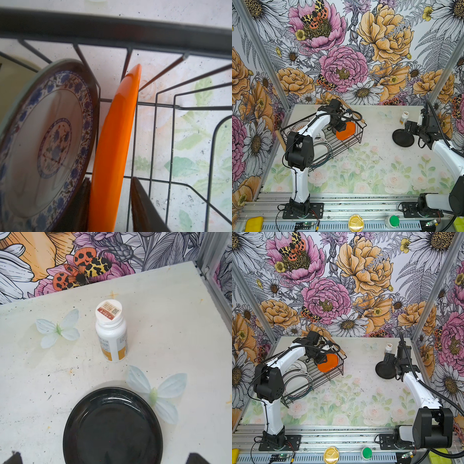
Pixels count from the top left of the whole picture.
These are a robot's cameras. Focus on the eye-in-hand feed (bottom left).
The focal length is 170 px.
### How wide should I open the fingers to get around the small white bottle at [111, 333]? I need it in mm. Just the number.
47

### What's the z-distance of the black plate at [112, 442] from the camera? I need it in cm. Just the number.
26.5

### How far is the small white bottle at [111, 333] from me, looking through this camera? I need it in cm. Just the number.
25.0

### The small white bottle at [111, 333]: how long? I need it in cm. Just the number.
10.8

